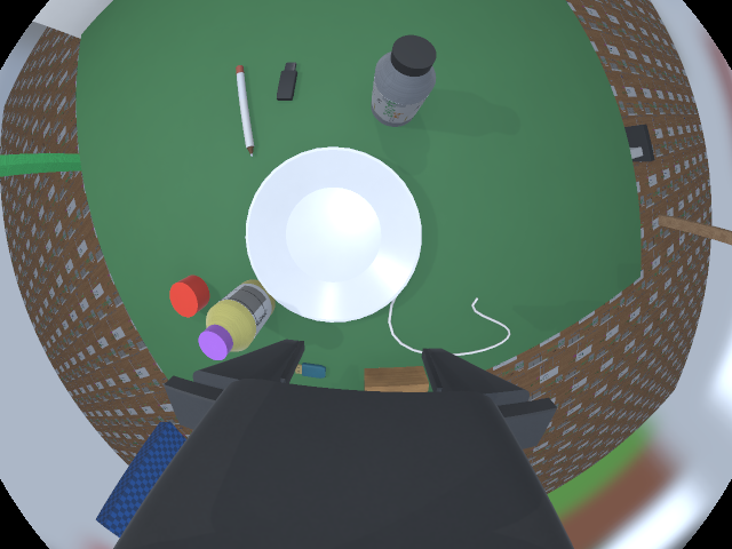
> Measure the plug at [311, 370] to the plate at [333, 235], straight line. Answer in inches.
~7.0 inches
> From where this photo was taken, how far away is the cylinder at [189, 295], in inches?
~10.4 inches
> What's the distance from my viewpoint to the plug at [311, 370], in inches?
~12.6 inches
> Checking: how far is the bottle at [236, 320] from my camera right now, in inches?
~8.4 inches
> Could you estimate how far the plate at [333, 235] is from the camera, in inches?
~10.9 inches
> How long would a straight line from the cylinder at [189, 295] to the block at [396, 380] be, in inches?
~10.8 inches
